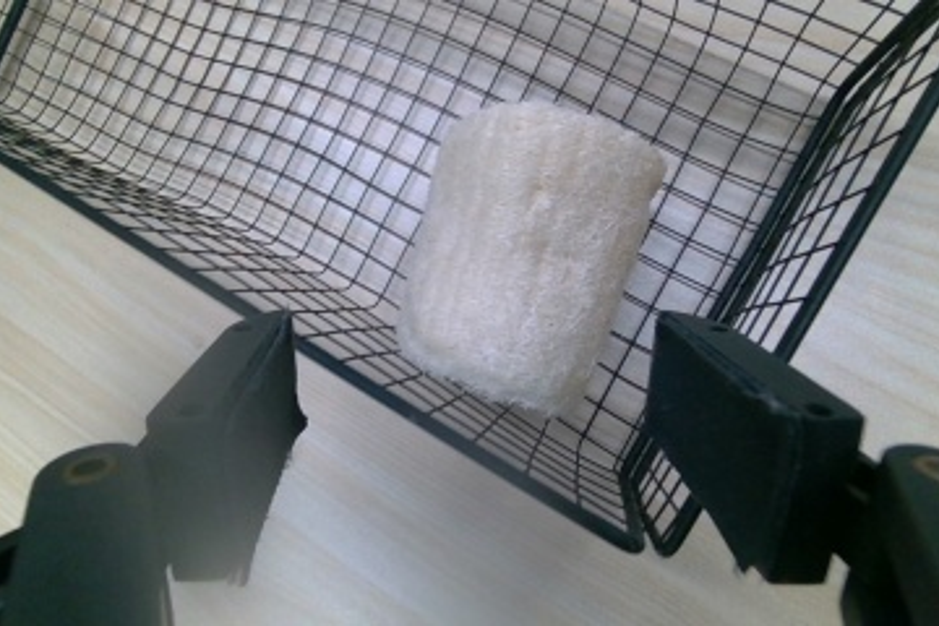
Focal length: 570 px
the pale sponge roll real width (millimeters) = 59
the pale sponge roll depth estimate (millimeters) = 144
